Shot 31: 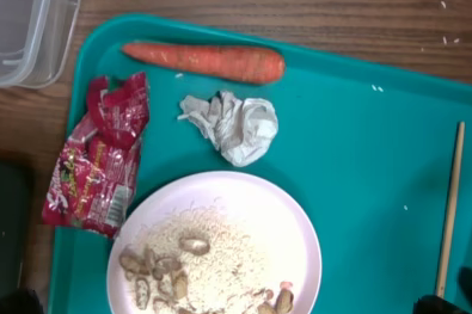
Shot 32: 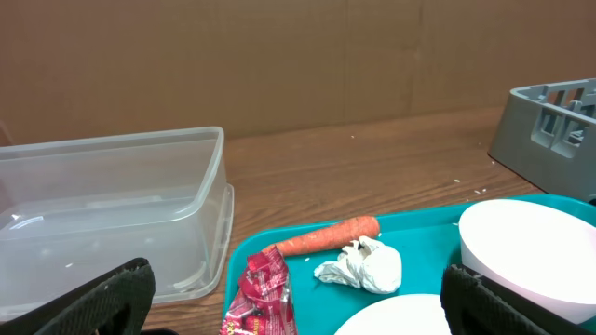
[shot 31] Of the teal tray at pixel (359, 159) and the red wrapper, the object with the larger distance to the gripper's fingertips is the teal tray.
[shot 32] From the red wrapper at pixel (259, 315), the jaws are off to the right as seen in the photo.
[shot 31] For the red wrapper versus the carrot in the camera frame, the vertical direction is down.
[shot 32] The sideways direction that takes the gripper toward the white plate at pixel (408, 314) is right.
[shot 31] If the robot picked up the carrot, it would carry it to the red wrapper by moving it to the left in the frame.
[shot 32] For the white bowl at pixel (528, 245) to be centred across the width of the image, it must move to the left.
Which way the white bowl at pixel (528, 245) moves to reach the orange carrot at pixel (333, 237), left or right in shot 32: left.
